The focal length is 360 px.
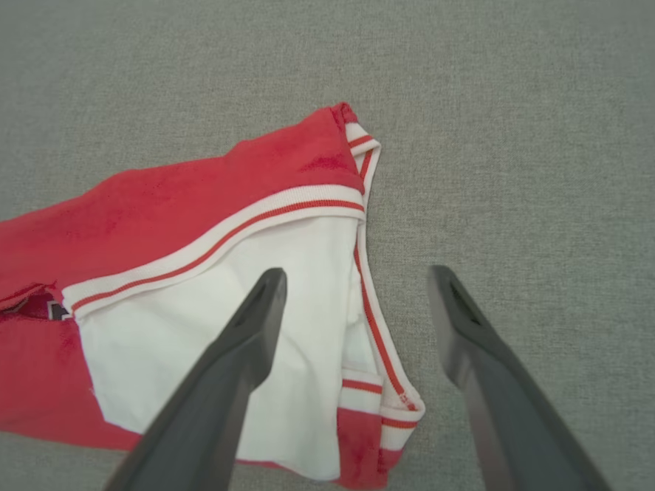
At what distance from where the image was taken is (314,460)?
15.2 centimetres

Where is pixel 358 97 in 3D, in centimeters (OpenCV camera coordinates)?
(1.9, -8.8, 21.8)

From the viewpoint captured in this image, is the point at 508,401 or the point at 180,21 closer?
the point at 508,401

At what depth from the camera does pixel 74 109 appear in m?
0.266

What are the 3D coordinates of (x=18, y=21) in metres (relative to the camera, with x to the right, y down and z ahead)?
(-0.286, -0.207, 0.334)

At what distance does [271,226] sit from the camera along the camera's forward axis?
0.591 ft

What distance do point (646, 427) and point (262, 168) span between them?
0.702ft

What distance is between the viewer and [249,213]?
184 mm

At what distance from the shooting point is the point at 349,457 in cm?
15.5

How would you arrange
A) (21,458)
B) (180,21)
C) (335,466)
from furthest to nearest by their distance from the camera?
1. (180,21)
2. (21,458)
3. (335,466)

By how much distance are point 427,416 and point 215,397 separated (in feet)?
0.414

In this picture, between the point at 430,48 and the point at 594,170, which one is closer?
the point at 594,170

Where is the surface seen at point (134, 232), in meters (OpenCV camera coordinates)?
(-0.111, -0.007, 0.214)

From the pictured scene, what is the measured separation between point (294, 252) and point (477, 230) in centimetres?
9.2

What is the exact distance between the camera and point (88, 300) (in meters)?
0.194

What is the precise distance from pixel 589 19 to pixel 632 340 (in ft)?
0.614

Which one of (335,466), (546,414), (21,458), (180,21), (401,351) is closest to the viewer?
(546,414)

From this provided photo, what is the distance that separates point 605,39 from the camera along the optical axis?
201mm

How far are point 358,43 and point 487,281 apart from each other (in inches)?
6.64

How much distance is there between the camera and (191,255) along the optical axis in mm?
192

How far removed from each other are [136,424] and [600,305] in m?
0.222

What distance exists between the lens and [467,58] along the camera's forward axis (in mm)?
213

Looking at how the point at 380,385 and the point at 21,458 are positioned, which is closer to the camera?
the point at 380,385
